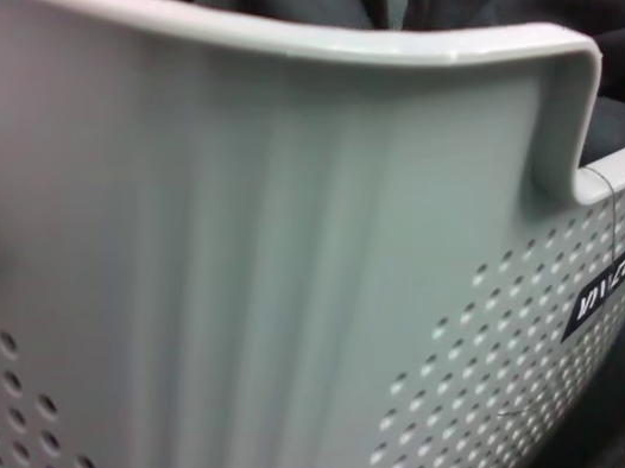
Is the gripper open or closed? No gripper is visible in the photo, so its state cannot be determined.
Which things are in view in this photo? The photo shows a perforated plastic basket with a dark label on its side, dark material inside it, and thin hair-like strands.
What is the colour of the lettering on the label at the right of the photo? The lettering is white.
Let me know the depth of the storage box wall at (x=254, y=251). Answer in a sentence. The range from the camera to the storage box wall at (x=254, y=251) is 0.105 m.
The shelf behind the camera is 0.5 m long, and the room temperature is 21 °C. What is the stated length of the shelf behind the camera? The stated length of the shelf is 0.5 m.
